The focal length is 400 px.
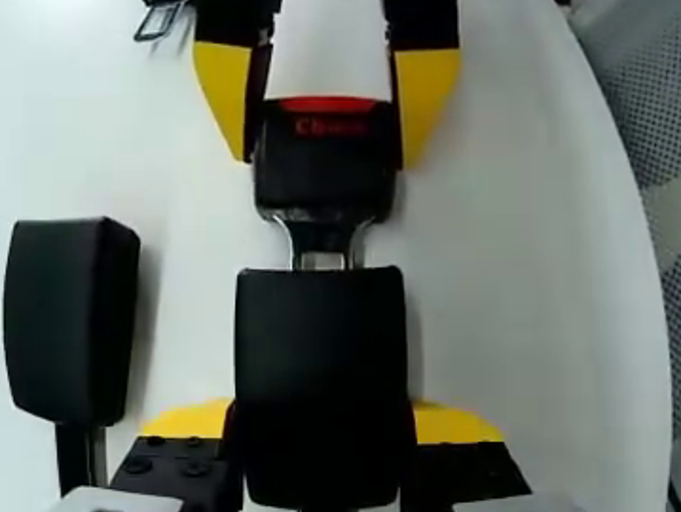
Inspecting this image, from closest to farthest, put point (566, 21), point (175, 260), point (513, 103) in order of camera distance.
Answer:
point (175, 260), point (513, 103), point (566, 21)

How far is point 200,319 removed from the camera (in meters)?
0.14

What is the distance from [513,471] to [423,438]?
0.02 m

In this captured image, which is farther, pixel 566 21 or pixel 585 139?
pixel 566 21

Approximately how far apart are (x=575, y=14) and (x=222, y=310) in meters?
0.27

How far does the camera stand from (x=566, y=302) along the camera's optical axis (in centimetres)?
13.8

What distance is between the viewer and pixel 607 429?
12.4cm

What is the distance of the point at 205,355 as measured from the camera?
0.430ft

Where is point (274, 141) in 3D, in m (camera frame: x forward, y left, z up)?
(0.135, 0.023, 0.040)

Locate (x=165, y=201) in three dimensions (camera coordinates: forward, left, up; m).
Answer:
(0.147, 0.069, 0.020)

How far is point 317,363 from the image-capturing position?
105mm

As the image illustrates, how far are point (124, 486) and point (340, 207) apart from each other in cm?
10.5

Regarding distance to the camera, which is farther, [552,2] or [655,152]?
[552,2]

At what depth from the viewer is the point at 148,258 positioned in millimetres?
140

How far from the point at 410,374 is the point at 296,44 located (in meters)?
0.15

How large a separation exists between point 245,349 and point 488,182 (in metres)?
0.11

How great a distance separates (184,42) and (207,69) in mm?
78

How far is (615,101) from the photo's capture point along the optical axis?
17.9cm

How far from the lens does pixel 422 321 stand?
136mm

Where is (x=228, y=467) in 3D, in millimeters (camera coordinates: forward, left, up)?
(76, 23, -46)

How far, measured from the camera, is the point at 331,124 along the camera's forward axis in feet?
0.44

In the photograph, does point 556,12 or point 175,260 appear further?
point 556,12

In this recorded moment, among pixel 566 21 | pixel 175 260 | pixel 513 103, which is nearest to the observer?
pixel 175 260
